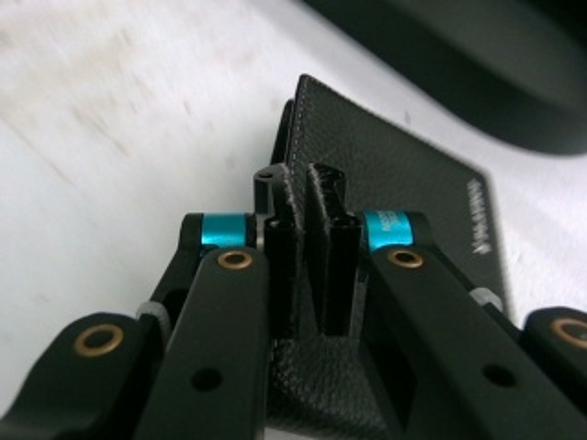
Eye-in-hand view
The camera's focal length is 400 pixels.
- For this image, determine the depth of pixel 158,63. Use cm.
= 17.1
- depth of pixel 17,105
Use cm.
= 14.4
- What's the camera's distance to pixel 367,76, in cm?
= 20.1
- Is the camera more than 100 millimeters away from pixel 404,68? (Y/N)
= Y
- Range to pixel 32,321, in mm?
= 113
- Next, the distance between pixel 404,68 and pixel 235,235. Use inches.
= 6.0
